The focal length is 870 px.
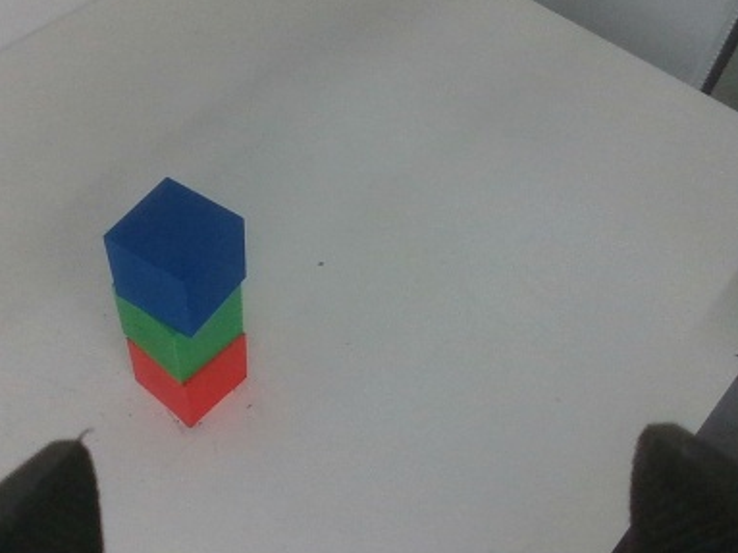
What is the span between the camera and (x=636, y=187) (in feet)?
2.205

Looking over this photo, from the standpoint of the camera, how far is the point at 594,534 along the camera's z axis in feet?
1.677

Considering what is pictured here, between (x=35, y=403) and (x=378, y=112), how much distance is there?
345mm

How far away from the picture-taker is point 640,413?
0.559 meters

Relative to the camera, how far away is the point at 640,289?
0.616 meters

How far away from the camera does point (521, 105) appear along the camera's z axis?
71.8 centimetres

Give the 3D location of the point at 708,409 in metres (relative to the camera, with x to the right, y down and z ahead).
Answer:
(0.216, 0.085, 0.563)

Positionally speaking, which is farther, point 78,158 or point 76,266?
point 78,158

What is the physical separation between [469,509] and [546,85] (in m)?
0.380

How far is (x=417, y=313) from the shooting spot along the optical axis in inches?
23.34

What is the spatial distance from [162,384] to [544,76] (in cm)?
42.3

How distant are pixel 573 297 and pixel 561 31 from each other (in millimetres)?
287

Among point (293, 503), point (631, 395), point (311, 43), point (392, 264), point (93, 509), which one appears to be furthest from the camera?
point (311, 43)

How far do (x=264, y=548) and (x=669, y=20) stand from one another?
0.660 meters

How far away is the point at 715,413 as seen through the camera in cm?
58.9

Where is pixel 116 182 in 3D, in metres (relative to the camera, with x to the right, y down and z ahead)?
(-0.188, -0.071, 0.646)

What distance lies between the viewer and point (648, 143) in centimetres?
70.1

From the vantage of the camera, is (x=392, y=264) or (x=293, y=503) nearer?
(x=293, y=503)

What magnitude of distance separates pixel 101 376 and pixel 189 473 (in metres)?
0.089

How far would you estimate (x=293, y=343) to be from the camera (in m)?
0.572

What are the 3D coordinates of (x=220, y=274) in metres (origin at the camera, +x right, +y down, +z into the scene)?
(-0.076, -0.001, 0.446)

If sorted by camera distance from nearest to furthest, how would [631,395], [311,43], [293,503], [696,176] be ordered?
[293,503], [631,395], [696,176], [311,43]

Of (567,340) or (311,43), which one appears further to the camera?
(311,43)
